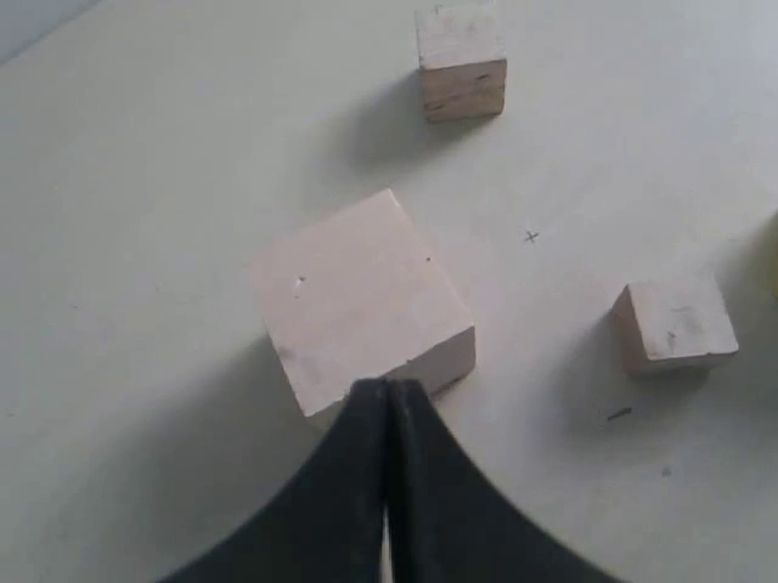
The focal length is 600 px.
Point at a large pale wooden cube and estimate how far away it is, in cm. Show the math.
Location: (361, 300)
Opposite edges: (277, 354), (446, 275)
Span in the image = sqrt((446 - 277)^2 + (354 - 275)^2) = 187 px
Physical span ≈ 8.1 cm
Distance = focal length * physical span / span in the image = 600 * 8.1 / 187 = 26.0 cm
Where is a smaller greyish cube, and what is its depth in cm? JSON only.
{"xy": [674, 321], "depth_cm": 28.1}
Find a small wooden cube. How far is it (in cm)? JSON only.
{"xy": [460, 61], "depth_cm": 35.2}
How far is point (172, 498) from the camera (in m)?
0.317
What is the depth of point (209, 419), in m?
0.332
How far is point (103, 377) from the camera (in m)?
0.351
